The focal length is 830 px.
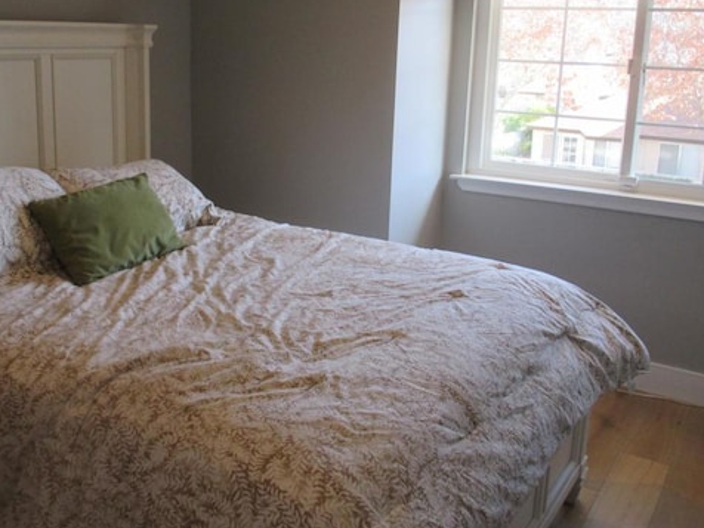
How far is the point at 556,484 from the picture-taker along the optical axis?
2.48 metres

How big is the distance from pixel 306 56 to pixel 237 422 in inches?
89.3

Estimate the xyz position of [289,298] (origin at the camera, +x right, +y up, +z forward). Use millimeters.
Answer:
(-170, -92, 2239)

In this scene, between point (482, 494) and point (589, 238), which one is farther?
point (589, 238)

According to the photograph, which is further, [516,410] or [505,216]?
[505,216]

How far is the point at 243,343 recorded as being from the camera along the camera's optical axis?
191cm

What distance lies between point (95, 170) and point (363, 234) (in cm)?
125

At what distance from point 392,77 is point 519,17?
0.72 meters

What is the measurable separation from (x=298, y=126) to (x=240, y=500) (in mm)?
2381

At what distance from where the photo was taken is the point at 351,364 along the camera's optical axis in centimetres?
182

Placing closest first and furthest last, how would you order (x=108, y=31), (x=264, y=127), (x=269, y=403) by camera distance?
(x=269, y=403) < (x=108, y=31) < (x=264, y=127)

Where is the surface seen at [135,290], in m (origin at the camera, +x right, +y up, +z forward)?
(-0.59, -0.07, 2.23)

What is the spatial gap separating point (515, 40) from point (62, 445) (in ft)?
8.98

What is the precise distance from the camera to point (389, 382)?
175 centimetres

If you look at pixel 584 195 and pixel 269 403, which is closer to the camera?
pixel 269 403

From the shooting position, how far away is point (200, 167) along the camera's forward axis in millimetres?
3876

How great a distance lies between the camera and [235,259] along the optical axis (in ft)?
8.37

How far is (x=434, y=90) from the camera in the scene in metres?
3.64

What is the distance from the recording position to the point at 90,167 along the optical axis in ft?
9.64

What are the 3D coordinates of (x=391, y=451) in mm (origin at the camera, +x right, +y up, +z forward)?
(71, -343, 1534)

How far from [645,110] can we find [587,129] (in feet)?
0.83

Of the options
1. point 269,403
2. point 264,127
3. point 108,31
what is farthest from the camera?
point 264,127

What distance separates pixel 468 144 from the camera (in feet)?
12.6
